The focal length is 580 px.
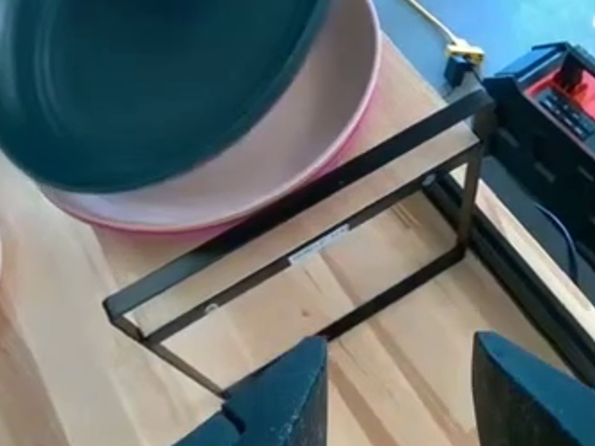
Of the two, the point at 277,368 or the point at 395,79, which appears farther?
the point at 395,79

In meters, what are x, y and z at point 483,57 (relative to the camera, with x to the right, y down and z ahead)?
(0.524, -0.461, 1.603)

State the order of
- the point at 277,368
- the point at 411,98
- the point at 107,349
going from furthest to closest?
the point at 107,349 → the point at 411,98 → the point at 277,368

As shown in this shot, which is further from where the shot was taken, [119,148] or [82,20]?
[82,20]

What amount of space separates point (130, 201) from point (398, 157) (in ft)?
0.427

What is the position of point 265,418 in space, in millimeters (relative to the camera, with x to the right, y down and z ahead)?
(-4, 24, 71)

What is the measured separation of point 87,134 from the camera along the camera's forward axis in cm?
29.5

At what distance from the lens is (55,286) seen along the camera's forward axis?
0.470 metres

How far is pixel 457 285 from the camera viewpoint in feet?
1.372

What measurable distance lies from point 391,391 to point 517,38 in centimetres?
150.2

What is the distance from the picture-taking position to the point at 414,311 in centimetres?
41.4

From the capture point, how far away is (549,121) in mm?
1010

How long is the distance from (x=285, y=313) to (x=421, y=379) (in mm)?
111

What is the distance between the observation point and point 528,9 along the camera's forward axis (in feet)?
5.477

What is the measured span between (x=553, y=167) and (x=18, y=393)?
0.959 m

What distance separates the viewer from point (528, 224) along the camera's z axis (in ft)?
2.607

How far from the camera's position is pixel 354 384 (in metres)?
0.396
